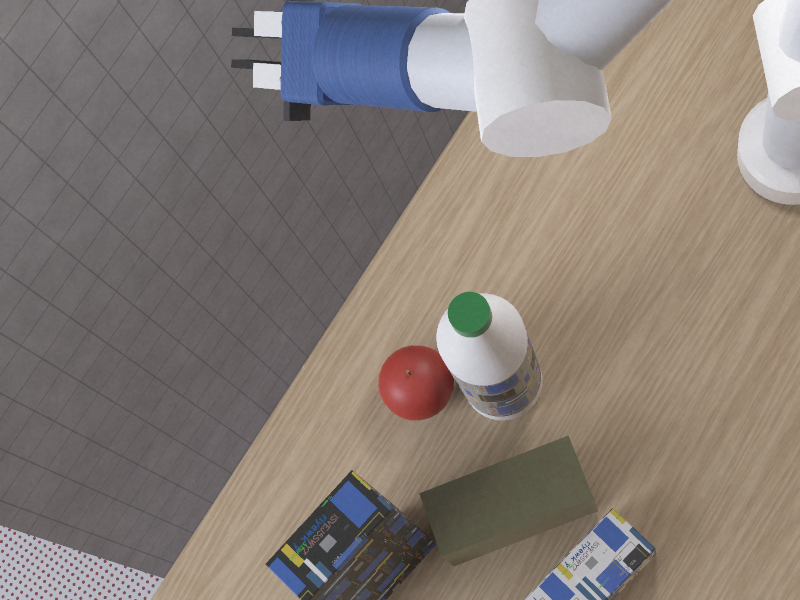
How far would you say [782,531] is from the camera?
1122mm

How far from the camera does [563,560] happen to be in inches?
43.70

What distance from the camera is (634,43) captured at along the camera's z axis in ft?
4.155

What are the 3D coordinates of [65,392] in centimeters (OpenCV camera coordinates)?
(-36.4, 10.1, 156.9)

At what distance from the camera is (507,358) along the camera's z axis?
1.048 m

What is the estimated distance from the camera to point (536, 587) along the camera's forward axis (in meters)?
1.108

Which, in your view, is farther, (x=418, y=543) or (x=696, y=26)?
(x=696, y=26)

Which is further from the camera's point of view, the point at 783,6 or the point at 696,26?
the point at 696,26

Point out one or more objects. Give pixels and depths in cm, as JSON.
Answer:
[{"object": "bottle", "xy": [490, 355], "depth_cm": 103.9}]

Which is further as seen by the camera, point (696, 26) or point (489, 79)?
point (696, 26)

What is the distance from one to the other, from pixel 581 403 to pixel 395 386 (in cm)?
15.5

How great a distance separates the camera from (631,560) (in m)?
1.100

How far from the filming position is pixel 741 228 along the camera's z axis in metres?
1.199

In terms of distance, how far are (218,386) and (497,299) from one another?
0.919m

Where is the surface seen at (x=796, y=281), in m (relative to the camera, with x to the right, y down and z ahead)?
(0.324, -0.015, 1.178)

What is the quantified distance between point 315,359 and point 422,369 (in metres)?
0.120

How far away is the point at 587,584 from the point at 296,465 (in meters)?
0.267

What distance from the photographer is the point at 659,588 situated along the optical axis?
1127 mm
